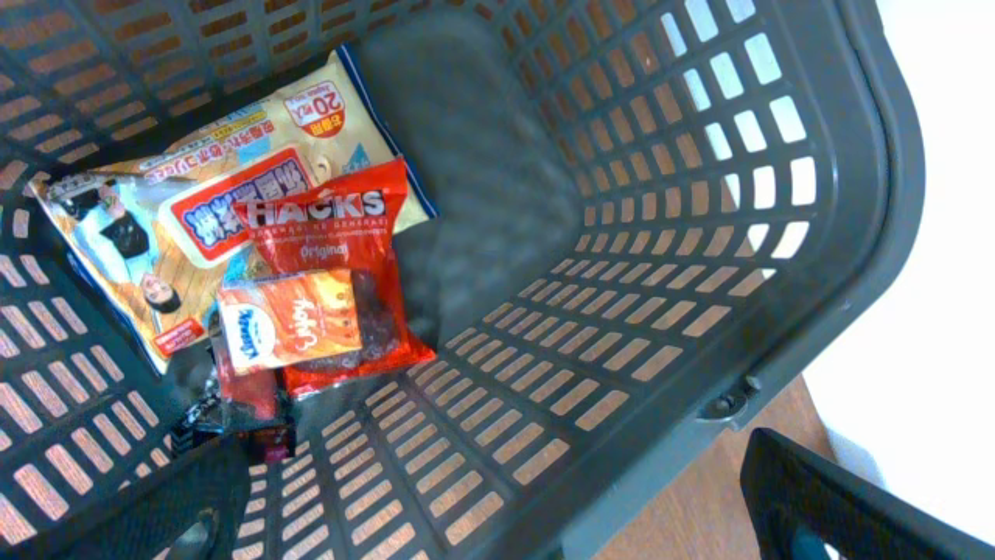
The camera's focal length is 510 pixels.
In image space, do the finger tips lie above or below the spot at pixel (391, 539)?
above

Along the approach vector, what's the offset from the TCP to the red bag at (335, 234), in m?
0.243

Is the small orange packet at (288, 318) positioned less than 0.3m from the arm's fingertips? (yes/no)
yes

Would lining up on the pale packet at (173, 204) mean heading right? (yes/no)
no

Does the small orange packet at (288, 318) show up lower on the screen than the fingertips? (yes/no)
no

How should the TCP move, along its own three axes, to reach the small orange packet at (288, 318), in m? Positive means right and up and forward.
[-0.122, -0.075, 0.181]

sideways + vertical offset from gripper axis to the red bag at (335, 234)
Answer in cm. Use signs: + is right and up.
[-10.9, -4.7]

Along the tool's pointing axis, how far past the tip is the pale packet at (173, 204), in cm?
21.8

